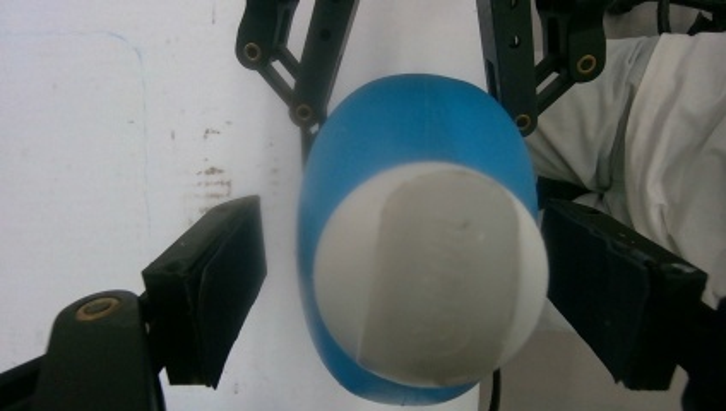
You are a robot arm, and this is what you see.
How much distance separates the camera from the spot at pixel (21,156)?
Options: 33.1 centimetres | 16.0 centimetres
33.1 centimetres
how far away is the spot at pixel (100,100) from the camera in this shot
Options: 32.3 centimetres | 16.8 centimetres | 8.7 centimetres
32.3 centimetres
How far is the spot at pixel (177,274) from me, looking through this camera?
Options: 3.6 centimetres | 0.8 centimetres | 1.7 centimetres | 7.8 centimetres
7.8 centimetres
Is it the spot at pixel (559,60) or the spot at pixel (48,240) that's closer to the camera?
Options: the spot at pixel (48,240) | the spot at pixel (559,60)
the spot at pixel (559,60)
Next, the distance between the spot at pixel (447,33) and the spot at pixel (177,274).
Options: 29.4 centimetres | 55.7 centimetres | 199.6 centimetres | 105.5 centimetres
29.4 centimetres
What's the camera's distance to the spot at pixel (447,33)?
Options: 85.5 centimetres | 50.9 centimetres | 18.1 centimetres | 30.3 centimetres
30.3 centimetres
